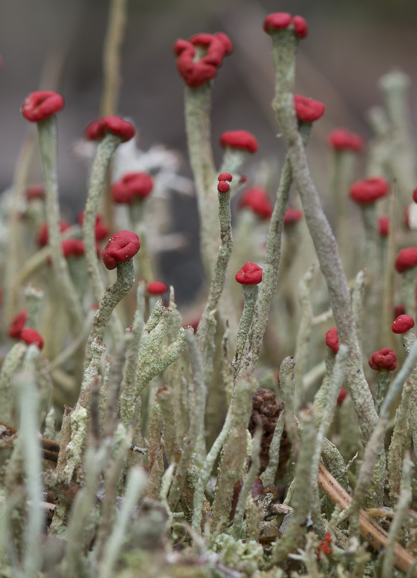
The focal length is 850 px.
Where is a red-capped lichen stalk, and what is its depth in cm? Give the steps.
Position in the image: (322, 235)
Endpoints: (267, 20), (378, 501)
Size in pixels = sqrt((378 - 267)^2 + (501 - 20)^2) = 494 px
Physical size: about 2.8 cm
Distance from the camera = focal length * physical size / size in pixels = 850 * 2.8 / 494 = 4.8 cm
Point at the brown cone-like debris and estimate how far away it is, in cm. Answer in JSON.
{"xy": [269, 424], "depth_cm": 5.4}
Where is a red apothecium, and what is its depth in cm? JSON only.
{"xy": [41, 105], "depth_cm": 5.7}
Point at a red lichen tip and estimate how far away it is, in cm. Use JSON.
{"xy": [205, 62], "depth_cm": 5.7}
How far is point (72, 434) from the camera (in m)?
0.05
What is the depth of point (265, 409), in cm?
5.4
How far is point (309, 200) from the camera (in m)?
0.05
